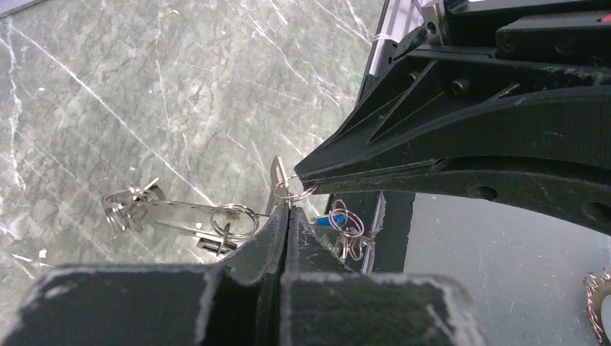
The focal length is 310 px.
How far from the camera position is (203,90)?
15.46 inches

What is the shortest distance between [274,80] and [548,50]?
368 mm

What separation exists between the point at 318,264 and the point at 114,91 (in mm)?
378

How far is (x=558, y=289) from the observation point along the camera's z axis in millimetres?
463

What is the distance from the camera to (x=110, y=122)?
0.35 metres

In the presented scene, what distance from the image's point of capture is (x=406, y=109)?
13.5 centimetres

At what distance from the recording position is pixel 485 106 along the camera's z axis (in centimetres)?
9.6

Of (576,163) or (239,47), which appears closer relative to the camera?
(576,163)

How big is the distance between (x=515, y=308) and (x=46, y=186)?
0.59 m

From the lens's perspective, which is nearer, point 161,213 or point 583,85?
point 583,85

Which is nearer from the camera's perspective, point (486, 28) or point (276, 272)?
point (276, 272)

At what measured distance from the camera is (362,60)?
0.49m

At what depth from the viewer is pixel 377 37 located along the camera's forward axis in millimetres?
517

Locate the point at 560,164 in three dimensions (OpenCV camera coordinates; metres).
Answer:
(0.079, -0.003, 0.095)

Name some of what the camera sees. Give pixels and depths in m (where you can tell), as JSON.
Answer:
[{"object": "small split ring", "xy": [295, 192]}, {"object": "blue-headed key", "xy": [326, 220]}, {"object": "black-headed key", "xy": [216, 245], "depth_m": 0.341}, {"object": "silver key", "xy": [277, 173]}, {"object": "keyring", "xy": [235, 222]}]

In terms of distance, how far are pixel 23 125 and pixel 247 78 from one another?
0.818 feet

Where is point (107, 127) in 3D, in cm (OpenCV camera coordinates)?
(-21.9, -5.2, 34.4)

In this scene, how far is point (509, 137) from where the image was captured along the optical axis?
0.10m
